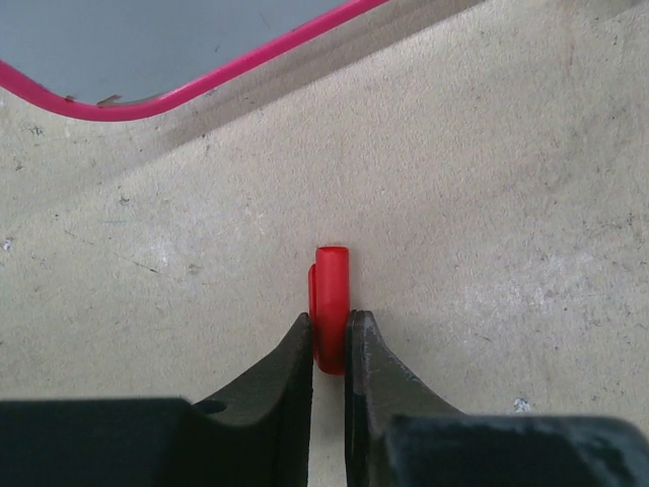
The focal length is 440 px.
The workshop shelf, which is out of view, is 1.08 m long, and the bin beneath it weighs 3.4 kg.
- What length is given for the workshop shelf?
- 1.08 m
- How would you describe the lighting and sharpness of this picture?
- The lighting is soft and even, and the surface is fairly sharp while the nearest parts of the gripper look blurry.
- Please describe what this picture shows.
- Two dark gripper fingers are at a small red cap-like object on a worn beige surface, with part of a grey, pink-rimmed item at the top left.
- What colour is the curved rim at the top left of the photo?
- Bright pink
- How far away from the viewer does the small red marker cap at 330,295 sit? Round it. Answer in a sentence.
- The small red marker cap at 330,295 sits about 0.14 meters away.
